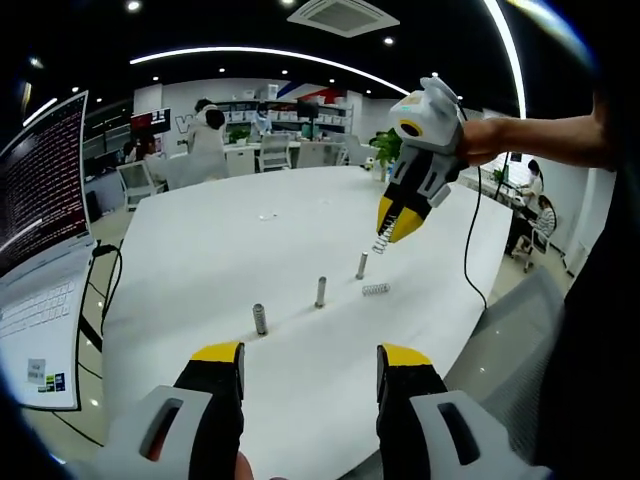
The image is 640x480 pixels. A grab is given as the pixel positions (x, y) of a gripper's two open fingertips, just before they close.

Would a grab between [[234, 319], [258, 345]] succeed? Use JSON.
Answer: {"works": false, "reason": "misses"}

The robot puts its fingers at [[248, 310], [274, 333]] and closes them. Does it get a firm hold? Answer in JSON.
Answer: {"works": true}

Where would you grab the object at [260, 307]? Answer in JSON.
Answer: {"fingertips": [[249, 326], [270, 316]]}

